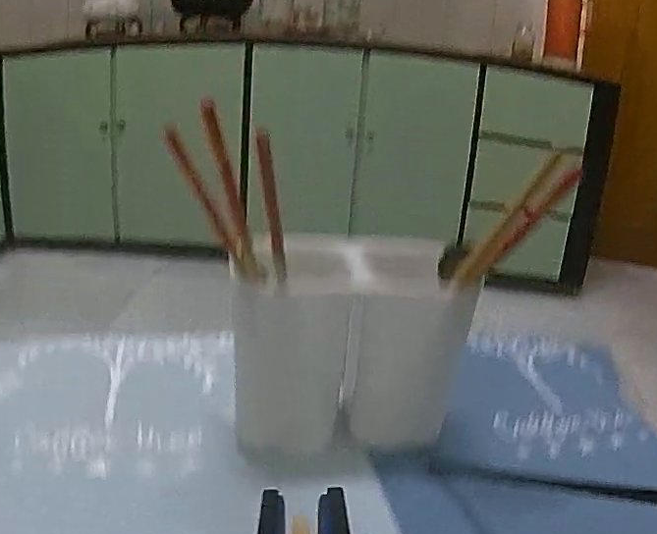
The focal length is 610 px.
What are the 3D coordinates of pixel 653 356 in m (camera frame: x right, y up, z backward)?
(1.019, -0.249, -1.673)

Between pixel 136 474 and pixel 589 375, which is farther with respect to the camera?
pixel 589 375

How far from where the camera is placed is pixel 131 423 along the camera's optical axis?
38.5 cm

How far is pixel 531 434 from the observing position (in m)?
0.413

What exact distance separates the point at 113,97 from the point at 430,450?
1.836 meters

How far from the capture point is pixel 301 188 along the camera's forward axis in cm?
196.8

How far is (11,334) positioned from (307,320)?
1.456 m

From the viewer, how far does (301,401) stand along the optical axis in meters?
0.359

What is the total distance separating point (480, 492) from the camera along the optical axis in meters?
0.352

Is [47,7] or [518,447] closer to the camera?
[518,447]

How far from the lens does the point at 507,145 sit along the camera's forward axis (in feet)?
6.077

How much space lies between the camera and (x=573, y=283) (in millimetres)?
1997

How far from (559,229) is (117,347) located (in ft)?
5.751

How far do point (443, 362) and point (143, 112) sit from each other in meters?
1.783

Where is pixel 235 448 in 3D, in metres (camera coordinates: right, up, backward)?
(-0.060, -0.116, -0.373)

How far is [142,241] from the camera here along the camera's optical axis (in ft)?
6.810

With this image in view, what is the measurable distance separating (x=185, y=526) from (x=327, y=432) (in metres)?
0.117

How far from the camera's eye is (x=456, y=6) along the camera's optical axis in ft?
7.199

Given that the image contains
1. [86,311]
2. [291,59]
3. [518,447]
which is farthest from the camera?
[291,59]

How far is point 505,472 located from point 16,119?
2108mm

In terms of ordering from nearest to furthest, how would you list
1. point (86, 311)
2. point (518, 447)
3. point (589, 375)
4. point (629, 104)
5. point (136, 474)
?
point (136, 474) < point (518, 447) < point (589, 375) < point (86, 311) < point (629, 104)

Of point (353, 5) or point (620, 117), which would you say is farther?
point (620, 117)

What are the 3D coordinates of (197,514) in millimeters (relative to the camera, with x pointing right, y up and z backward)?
(-74, -139, -313)
